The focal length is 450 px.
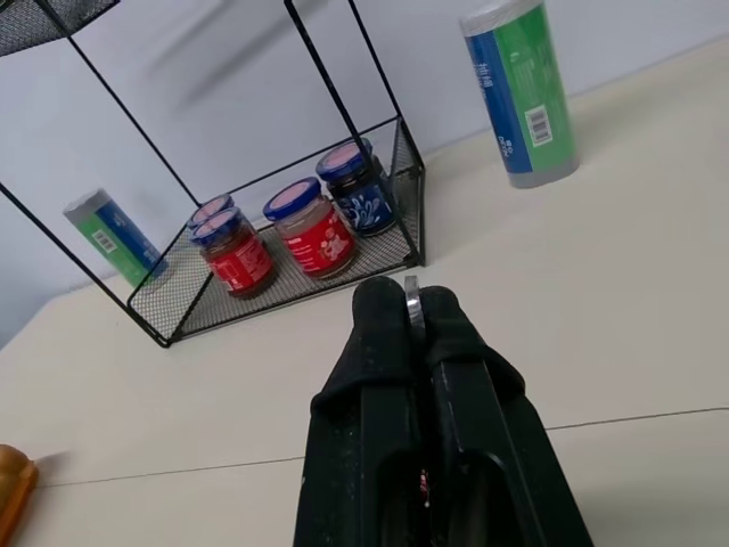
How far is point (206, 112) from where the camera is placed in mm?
558

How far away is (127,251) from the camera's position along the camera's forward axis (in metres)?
0.594

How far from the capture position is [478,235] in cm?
37.2

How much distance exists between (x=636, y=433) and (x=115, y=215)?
1.980ft

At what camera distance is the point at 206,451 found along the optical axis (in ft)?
1.074

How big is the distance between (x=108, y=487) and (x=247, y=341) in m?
0.156

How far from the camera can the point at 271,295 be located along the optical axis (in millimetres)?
452

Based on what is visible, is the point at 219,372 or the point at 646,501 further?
the point at 219,372

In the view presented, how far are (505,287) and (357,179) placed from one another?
6.89 inches

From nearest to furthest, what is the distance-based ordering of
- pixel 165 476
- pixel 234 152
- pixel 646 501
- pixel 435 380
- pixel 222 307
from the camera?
1. pixel 435 380
2. pixel 646 501
3. pixel 165 476
4. pixel 222 307
5. pixel 234 152

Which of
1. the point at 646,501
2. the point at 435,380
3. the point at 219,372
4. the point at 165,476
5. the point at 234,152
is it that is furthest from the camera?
the point at 234,152

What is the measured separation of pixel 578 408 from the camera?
22.2cm

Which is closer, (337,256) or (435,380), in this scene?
(435,380)

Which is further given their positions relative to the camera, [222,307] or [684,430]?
[222,307]

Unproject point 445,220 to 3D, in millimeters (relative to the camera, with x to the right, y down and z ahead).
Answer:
(80, -50, 413)

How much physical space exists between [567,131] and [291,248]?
0.254 meters

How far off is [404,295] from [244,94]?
515mm

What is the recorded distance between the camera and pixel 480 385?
2.52 inches

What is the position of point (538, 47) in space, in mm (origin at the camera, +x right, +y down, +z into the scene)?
(130, -165, 323)

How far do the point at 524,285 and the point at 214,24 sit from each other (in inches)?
17.09

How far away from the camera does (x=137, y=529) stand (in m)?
0.300

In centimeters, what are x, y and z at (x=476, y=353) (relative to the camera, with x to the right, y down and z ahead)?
(1.8, 1.2, 7.0)

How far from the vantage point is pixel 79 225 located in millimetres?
567
